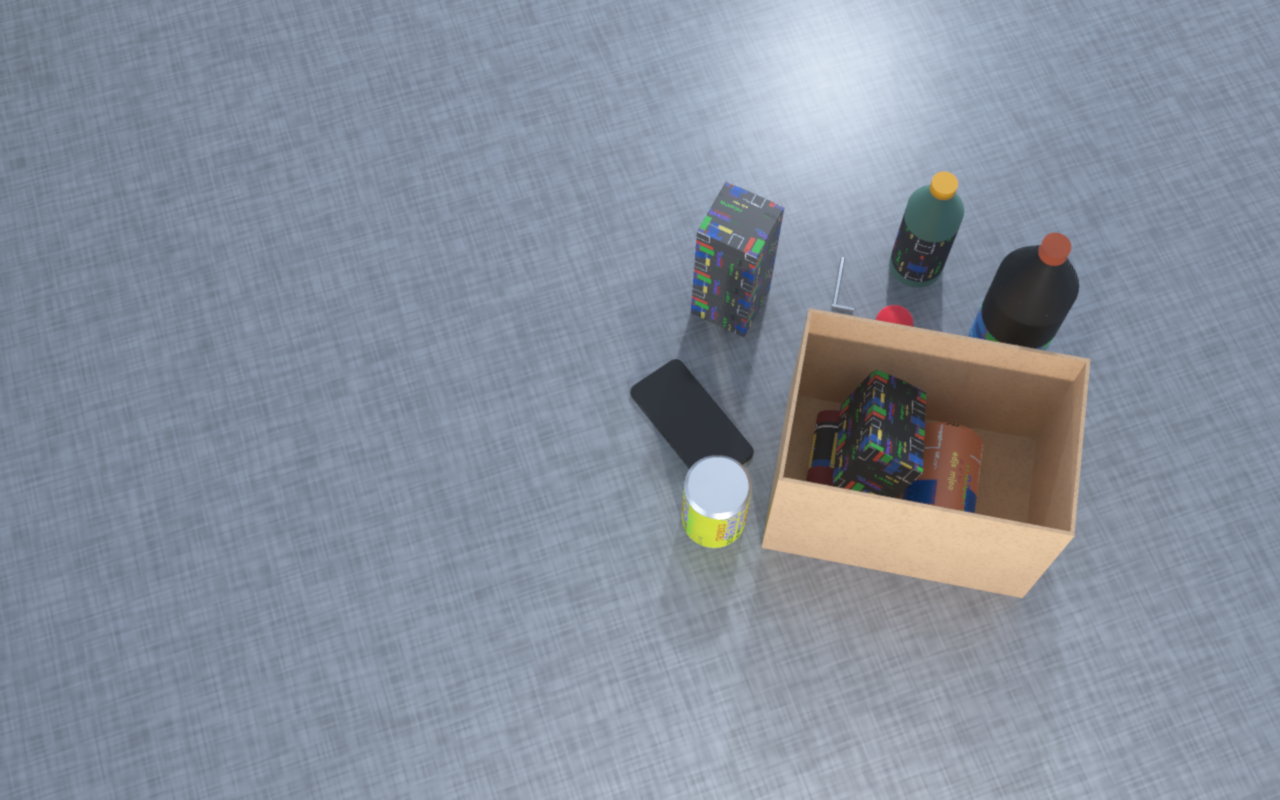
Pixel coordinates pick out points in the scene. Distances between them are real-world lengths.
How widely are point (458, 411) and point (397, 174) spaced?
13.49 inches

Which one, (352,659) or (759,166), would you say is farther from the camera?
(759,166)

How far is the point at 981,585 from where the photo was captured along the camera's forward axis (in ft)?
5.614

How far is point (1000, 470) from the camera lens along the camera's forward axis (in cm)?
178.1

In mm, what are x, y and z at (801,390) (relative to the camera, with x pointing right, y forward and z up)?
(192, 1804, 11)

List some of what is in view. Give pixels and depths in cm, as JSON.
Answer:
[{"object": "hex key", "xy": [838, 288], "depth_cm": 187.4}, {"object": "box", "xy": [735, 258], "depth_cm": 169.2}]

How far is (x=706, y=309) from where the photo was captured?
1.835 meters

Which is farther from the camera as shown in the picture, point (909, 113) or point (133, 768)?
point (909, 113)

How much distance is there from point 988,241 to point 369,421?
0.798 m

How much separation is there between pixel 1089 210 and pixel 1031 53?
0.246 metres

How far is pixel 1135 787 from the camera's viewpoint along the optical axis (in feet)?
5.374

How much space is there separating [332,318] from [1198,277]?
42.21 inches

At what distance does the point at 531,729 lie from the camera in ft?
5.446

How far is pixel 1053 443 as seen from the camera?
169.0 centimetres

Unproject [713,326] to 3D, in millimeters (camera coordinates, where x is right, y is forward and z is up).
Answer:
(90, 1858, 90)

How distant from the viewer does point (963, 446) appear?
1706mm

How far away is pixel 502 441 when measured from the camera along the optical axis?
1796 millimetres
